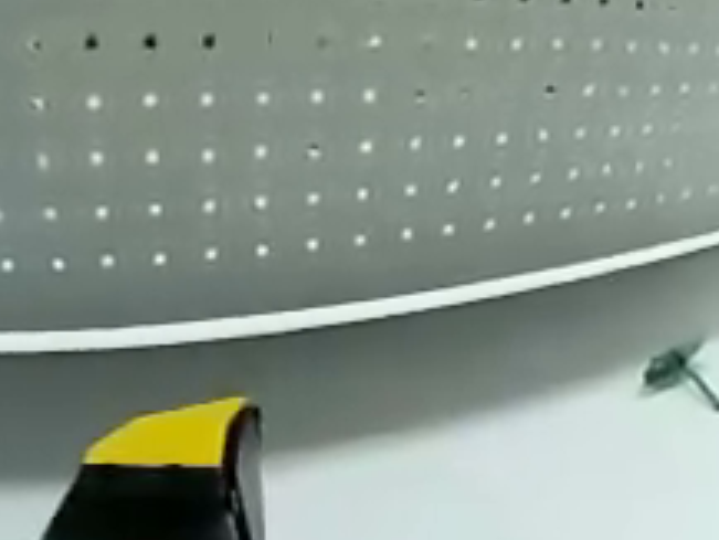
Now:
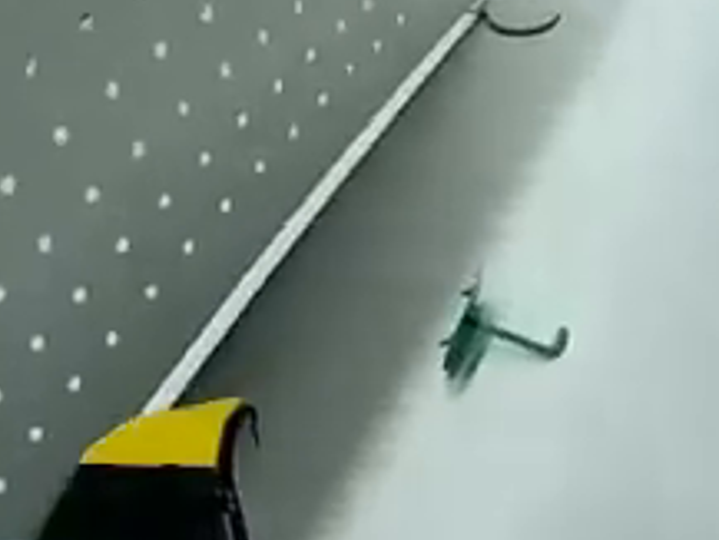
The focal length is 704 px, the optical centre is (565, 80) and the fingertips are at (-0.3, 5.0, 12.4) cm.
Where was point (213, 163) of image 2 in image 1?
[538, 186]
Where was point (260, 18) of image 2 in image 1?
[620, 117]
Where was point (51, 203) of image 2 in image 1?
[435, 127]
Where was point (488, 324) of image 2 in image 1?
[691, 370]
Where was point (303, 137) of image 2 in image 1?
[605, 215]
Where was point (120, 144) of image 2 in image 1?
[492, 127]
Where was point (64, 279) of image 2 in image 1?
[412, 176]
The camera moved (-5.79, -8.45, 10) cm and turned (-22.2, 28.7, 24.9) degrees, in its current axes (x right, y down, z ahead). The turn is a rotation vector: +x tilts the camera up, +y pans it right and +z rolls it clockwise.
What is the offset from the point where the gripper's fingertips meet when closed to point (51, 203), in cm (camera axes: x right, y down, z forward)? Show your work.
Match in image 1: (435, 127)
Lens distortion: too large to triangulate
Depth by eye ≈ 17.9 cm
Right of the camera ≈ -16.5 cm
Down from the camera ≈ 4.0 cm
Offset = (right, down, depth) - fingertips = (-16.5, 4.0, 17.9) - (-0.3, 5.0, 12.4) = (-16.2, -1.0, 5.5) cm
If I closed now, would that point be between the fingertips? no
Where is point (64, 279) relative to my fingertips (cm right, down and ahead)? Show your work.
Match in image 1: (412, 176)
Lens distortion: too large to triangulate
Depth by eye ≈ 18.5 cm
Right of the camera ≈ -16.8 cm
Down from the camera ≈ 6.7 cm
Offset = (right, down, depth) - fingertips = (-16.8, 6.7, 18.5) - (-0.3, 5.0, 12.4) = (-16.5, 1.7, 6.1) cm
If I closed now, would that point be between the fingertips? no
